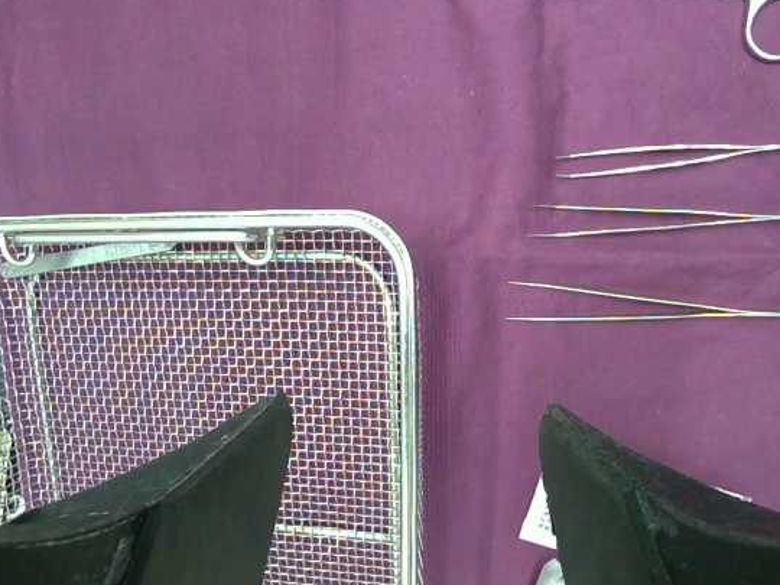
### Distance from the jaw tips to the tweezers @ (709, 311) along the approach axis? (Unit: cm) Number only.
9.8

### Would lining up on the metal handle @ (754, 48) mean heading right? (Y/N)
Y

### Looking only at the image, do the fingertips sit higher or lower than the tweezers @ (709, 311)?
lower

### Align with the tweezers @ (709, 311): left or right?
right

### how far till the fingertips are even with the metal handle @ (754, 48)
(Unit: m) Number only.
0.165

